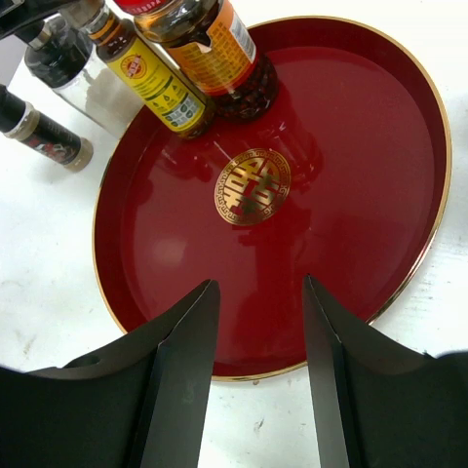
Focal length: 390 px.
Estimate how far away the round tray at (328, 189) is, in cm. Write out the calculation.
Real size ~ 28.7 cm
Edges: (116, 320), (432, 84)
Apparent size = sqrt((432 - 116)**2 + (320 - 84)**2) = 394 px
Distance = focal length * real size / apparent size = 390 * 28.7 / 394 = 28.4 cm
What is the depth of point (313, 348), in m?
0.104
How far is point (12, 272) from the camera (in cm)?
42.0
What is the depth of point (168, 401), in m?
0.078
